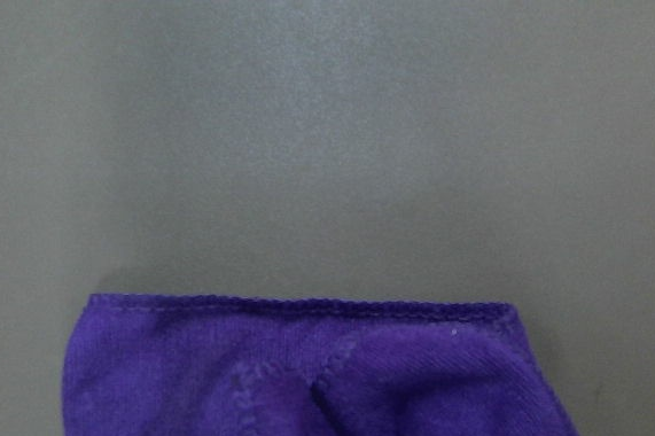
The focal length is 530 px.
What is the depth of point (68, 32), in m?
0.18
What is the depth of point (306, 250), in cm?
17.6
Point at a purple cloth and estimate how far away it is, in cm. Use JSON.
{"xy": [232, 421], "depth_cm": 14.7}
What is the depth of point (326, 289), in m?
0.17
